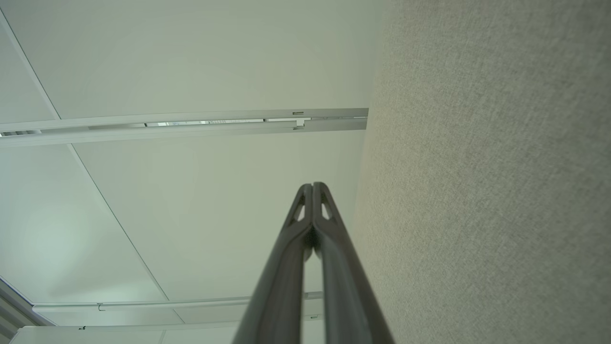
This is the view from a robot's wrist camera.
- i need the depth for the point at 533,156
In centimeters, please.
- 12.9 cm
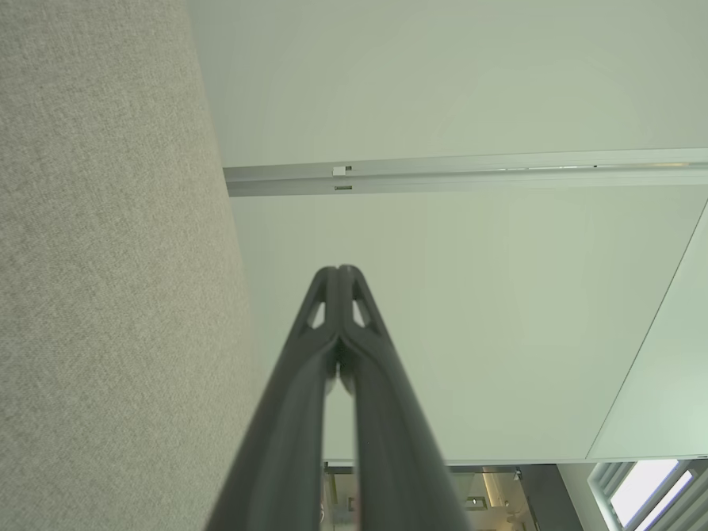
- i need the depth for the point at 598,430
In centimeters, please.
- 125.8 cm
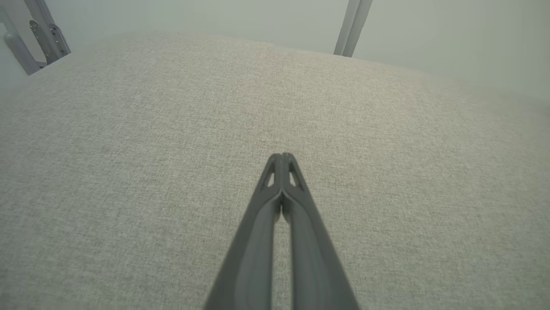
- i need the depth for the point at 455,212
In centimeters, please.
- 17.1 cm
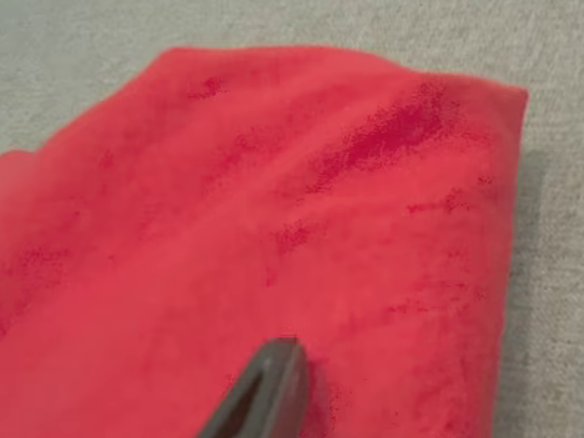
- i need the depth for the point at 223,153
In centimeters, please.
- 15.3 cm
